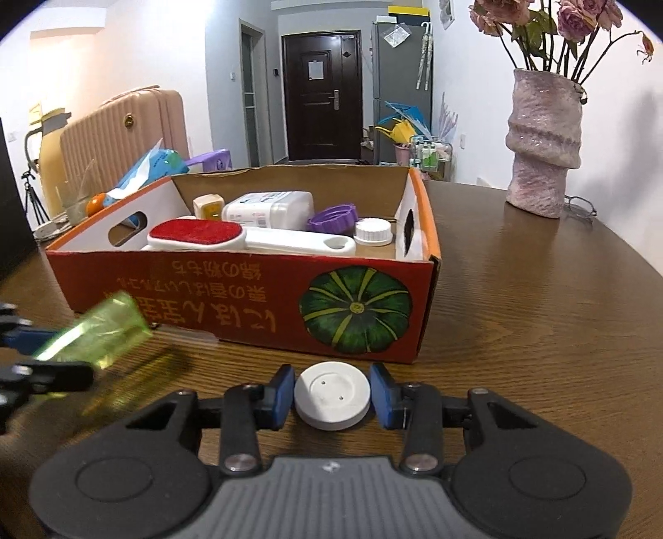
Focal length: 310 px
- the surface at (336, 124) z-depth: 4060 mm
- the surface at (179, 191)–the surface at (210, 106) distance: 2586 mm
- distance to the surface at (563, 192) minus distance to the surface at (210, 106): -1840 mm
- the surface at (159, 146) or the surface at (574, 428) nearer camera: the surface at (574, 428)
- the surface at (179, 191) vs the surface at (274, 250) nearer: the surface at (274, 250)
